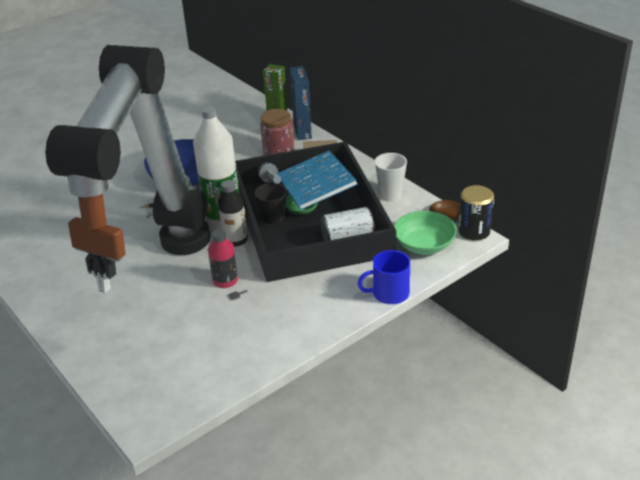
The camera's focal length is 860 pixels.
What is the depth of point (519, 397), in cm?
257.8
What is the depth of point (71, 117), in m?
2.54
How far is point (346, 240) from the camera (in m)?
1.89
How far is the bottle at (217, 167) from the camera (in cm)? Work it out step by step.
Physical size: about 8.6 cm
Edge pixels: (198, 170), (235, 165)
Apparent size = sqrt((235 - 198)^2 + (170 - 165)^2) = 37 px
Depth = focal length * physical size / apparent size = 860 * 8.6 / 37 = 199.9 cm
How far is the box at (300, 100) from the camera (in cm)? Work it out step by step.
Physical size: about 19.5 cm
Edge pixels: (298, 67), (303, 139)
Apparent size = sqrt((303 - 298)^2 + (139 - 67)^2) = 72 px
Depth = focal length * physical size / apparent size = 860 * 19.5 / 72 = 232.9 cm
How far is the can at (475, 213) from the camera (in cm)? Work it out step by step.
Physical size: about 12.4 cm
Edge pixels: (474, 240), (477, 186)
Apparent size = sqrt((477 - 474)^2 + (240 - 186)^2) = 54 px
Depth = focal length * physical size / apparent size = 860 * 12.4 / 54 = 197.5 cm
